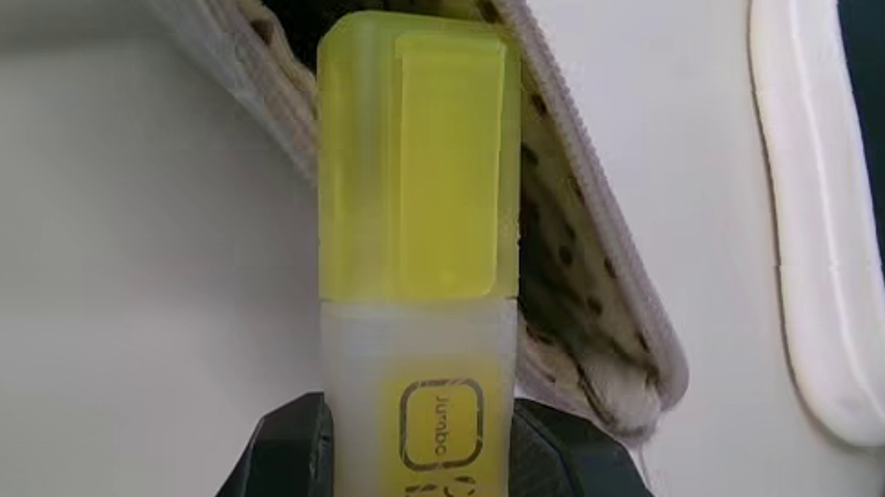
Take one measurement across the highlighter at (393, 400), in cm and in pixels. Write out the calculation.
True size ≈ 2.4 cm
Edge pixels: (325, 400), (512, 400)
Apparent size = 512 - 325 = 187 px
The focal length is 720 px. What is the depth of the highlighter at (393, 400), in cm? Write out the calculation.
Distance = focal length * true size / apparent size = 720 * 2.4 / 187 = 9.2 cm
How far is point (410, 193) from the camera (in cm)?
8.7
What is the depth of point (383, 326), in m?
0.089
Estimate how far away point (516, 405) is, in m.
0.091
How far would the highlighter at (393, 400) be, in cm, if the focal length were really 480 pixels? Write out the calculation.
Distance = focal length * true size / apparent size = 480 * 2.4 / 187 = 6.2 cm
